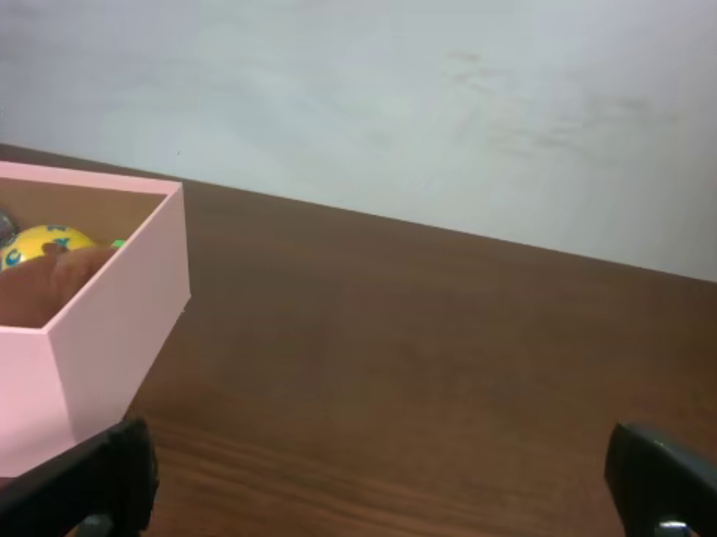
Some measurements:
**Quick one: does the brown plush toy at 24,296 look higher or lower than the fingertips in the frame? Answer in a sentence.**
In the frame, the brown plush toy at 24,296 appears higher than the fingertips.

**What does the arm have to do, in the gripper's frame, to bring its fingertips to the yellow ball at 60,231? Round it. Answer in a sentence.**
The hand-frame displacement from the fingertips to the yellow ball at 60,231 is 24 cm left, 5 cm down and 25 cm forward.

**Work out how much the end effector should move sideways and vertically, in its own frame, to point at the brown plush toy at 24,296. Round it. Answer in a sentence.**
The in-plane displacement from the gripper axis to the brown plush toy at 24,296 amounts to 21 cm left and 6 cm down.

